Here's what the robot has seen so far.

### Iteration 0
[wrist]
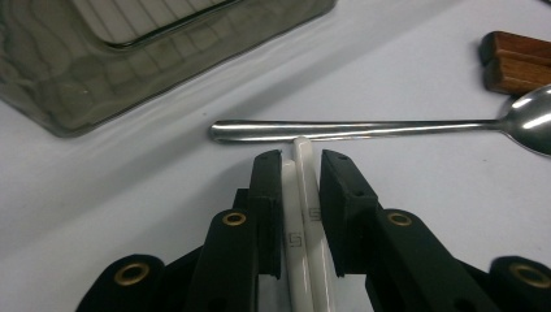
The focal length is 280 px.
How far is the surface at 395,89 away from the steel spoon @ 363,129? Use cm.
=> Estimated: 3.0 centimetres.
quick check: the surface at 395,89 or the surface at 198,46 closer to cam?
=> The closer one is the surface at 198,46.
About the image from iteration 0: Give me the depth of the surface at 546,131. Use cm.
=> It's about 12.7 centimetres away.
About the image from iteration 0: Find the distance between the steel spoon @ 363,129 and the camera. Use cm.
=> Looks like 12.6 centimetres.

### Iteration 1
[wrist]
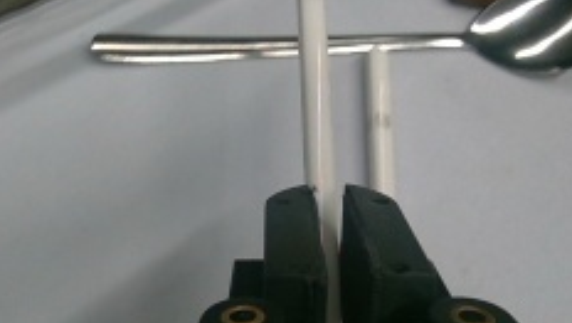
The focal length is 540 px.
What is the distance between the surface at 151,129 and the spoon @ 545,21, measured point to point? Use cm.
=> Close to 14.5 centimetres.
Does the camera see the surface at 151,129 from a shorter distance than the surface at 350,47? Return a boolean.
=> true
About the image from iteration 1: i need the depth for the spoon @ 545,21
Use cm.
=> 19.8 centimetres or so.
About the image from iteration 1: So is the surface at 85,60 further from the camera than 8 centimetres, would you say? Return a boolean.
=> true
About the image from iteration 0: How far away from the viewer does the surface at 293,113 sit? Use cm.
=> Somewhere near 12.7 centimetres.
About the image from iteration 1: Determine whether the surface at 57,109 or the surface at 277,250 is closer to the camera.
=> The surface at 277,250 is the nearer one.
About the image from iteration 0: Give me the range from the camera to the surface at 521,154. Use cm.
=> I'd say 12.9 centimetres.
